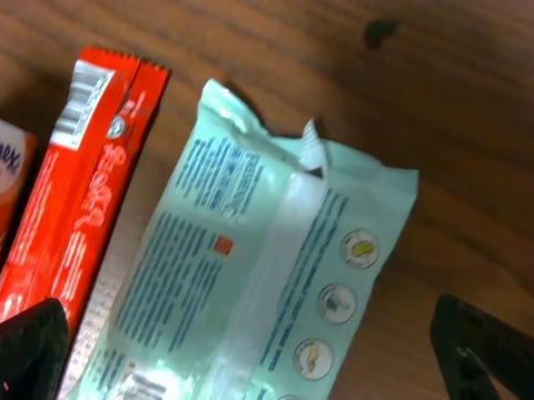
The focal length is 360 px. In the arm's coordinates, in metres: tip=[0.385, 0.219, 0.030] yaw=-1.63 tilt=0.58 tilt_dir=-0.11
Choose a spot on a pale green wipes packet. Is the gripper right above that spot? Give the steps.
Pale green wipes packet: at (280, 216)
Spot straight below the gripper: (241, 318)
Gap right in the picture ≈ 0.012 m
Gap up in the picture ≈ 0.032 m
Picture right, in the arm's axes = (cos(yaw), sin(yaw)) = (cos(-1.63), sin(-1.63)) = (-0.059, -0.998)
Picture up, in the arm's axes = (-sin(yaw), cos(yaw)) = (0.998, -0.059)
Move = gap right × picture right + gap up × picture up = 0.012 × (-0.059, -0.998) + 0.032 × (0.998, -0.059) = (0.031, -0.014) m
Target = tip + move = (0.385, 0.219) + (0.031, -0.014) = (0.416, 0.205) m
Distance to move = √(0.031² + (-0.014)²) = 0.034 m
Lined up (within 0.02 m)? 0.034 ≥ 0.02, so no
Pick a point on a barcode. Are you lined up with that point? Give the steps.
Barcode: at (92, 77)
Spot straight below the gripper: (241, 318)
Gap right in the picture ≈ -0.055 m
Gap up in the picture ≈ 0.083 m
Picture right, in the arm's axes = (cos(yaw), sin(yaw)) = (cos(-1.63), sin(-1.63)) = (-0.059, -0.998)
Picture up, in the arm's axes = (-sin(yaw), cos(yaw)) = (0.998, -0.059)
Move = gap right × picture right + gap up × picture up = -0.055 × (-0.059, -0.998) + 0.083 × (0.998, -0.059) = (0.086, 0.050) m
Target = tip + move = (0.385, 0.219) + (0.086, 0.050) = (0.471, 0.269) m
Distance to move = √(0.086² + 0.050²) = 0.099 m
Lined up (within 0.02 m)? 0.099 ≥ 0.02, so no
